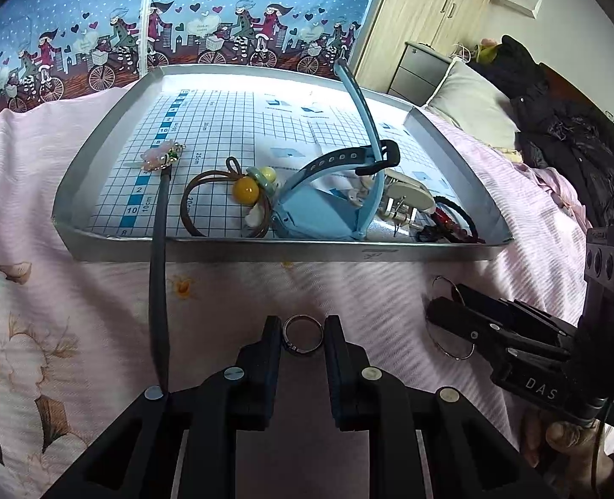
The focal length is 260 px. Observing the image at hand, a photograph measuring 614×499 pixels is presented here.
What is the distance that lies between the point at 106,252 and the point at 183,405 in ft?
0.297

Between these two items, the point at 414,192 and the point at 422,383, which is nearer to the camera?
the point at 422,383

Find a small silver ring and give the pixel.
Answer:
[293,346]

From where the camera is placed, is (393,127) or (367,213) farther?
(393,127)

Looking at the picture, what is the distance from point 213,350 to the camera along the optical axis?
11.0 cm

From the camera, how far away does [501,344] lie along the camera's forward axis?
0.105 meters

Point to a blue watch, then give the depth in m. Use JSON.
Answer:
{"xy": [320, 208], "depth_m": 0.153}

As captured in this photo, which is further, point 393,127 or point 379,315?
point 393,127

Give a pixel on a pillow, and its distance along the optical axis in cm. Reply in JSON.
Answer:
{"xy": [473, 102], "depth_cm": 58.6}

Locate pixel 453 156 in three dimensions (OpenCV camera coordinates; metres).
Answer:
(0.177, -0.112, 0.264)

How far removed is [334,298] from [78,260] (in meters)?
0.151

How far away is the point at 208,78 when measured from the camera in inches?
9.51

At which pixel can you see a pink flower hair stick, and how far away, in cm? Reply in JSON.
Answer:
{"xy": [161, 159], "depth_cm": 13.9}

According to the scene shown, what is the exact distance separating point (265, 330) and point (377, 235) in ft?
0.322

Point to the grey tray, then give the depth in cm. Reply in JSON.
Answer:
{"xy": [222, 251], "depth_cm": 12.1}

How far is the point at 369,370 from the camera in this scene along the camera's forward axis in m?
0.078

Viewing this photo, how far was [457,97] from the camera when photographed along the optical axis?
0.603 meters

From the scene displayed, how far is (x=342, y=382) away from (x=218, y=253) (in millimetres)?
83

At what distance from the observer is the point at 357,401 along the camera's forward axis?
0.226ft

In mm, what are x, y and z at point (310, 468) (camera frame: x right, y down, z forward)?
(2, 97, 86)

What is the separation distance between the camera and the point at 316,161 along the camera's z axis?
5.39 inches

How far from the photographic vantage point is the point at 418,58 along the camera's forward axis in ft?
2.740
